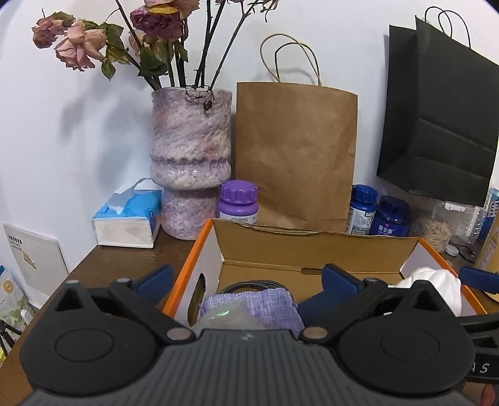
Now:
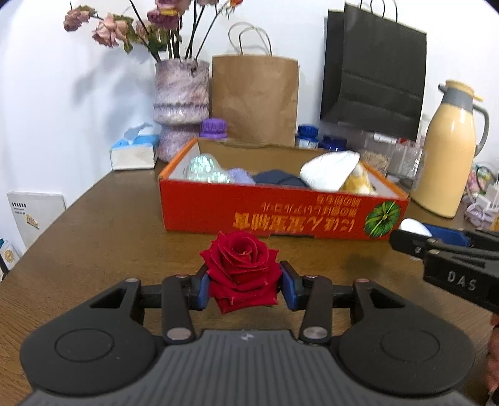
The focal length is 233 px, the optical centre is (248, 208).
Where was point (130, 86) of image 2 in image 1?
[126, 121]
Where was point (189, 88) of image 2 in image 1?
[200, 135]
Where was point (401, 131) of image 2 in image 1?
[472, 197]
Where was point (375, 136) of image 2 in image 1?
[446, 205]
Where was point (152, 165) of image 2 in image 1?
[150, 245]
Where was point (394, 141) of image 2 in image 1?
[464, 209]
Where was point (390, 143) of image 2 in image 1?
[459, 211]
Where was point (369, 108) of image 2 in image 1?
[444, 168]
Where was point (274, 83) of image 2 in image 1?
[326, 129]
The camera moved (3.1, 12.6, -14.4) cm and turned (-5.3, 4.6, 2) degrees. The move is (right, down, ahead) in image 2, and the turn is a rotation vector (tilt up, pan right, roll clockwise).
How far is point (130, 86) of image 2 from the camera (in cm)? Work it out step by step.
In image 1: (126, 121)
Lens distortion: too large to triangulate
Depth ≈ 51.7 cm
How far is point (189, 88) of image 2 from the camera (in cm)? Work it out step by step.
In image 1: (200, 135)
Lens distortion: too large to triangulate
Depth ≈ 43.0 cm
